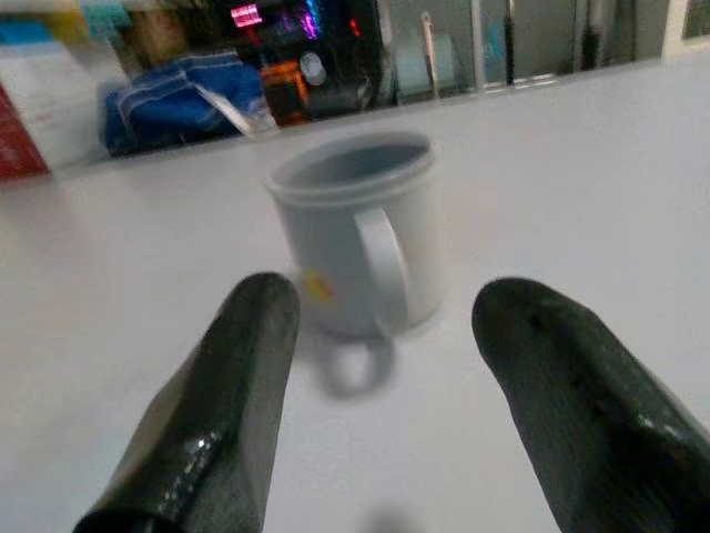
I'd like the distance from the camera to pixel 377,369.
It's 7.6 inches away.
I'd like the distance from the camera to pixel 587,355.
It's 2.7 inches away.
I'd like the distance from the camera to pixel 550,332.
It's 2.9 inches away.
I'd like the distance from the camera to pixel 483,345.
It's 3.9 inches away.
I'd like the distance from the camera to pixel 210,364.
It's 2.5 inches away.
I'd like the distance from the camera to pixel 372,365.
It's 7.7 inches away.
